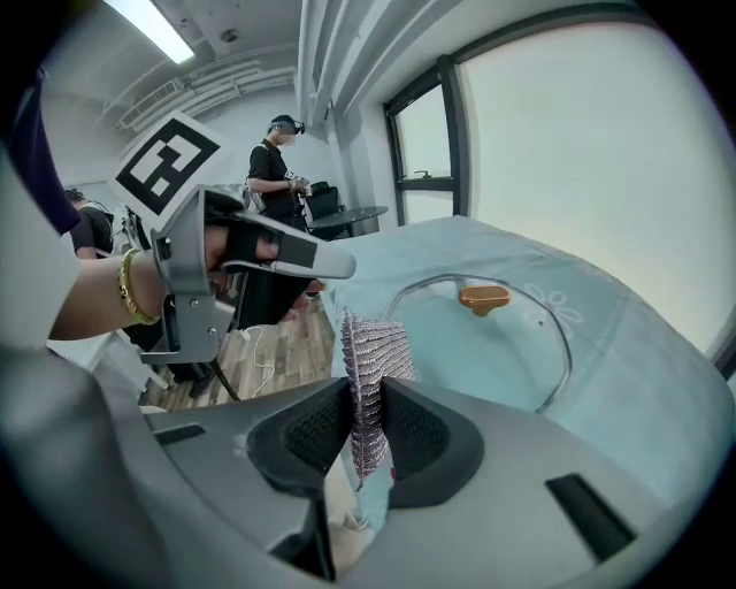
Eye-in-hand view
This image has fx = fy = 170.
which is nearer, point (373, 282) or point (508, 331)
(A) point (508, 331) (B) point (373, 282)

(A)

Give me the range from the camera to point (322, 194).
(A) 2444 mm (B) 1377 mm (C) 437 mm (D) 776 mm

(A)

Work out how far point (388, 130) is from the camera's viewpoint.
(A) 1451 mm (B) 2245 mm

(A)

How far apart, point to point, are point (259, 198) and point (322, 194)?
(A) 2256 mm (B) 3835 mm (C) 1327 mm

(C)

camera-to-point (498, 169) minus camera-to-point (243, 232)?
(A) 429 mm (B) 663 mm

(B)

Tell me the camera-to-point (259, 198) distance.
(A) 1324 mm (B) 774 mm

(A)

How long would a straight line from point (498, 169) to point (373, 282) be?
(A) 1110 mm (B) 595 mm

(A)

